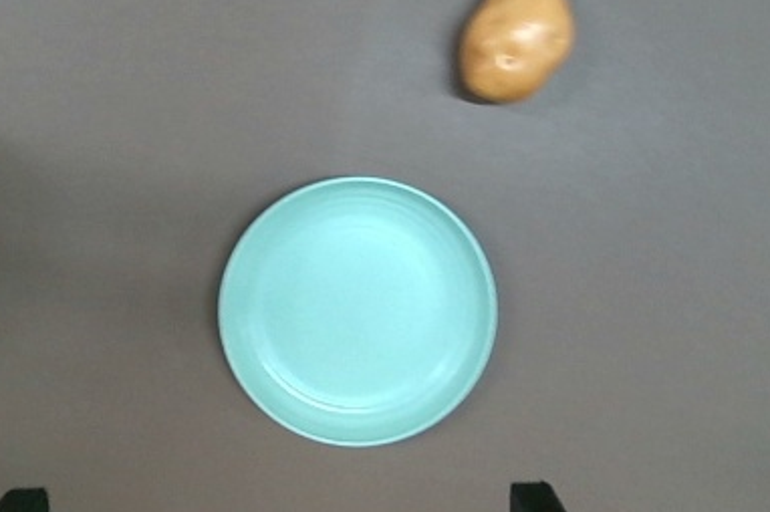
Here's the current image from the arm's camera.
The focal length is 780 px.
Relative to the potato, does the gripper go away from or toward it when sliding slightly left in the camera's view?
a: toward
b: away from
b
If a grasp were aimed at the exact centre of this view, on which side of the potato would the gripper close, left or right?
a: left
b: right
a
